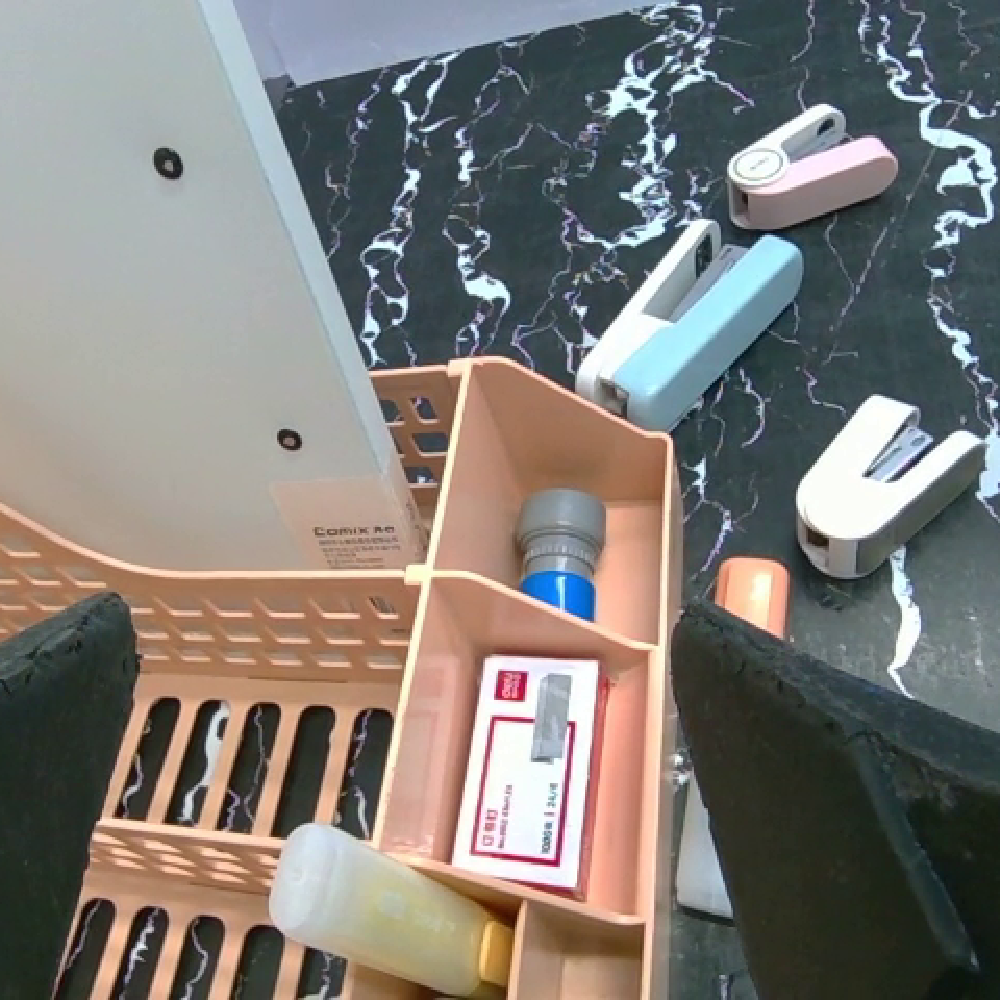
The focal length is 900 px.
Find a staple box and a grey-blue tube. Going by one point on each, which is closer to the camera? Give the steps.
Staple box: at (536, 761), depth ≈ 26.8 cm
Grey-blue tube: at (559, 546), depth ≈ 32.3 cm
Comparison: 26.8 < 32.3
Closer: staple box
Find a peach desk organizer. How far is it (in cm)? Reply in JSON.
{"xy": [467, 628], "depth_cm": 28.3}
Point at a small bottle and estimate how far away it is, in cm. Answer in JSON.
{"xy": [382, 907], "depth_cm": 19.4}
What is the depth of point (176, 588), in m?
0.30
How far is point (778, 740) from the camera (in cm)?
11.0
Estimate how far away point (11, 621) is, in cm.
35.9
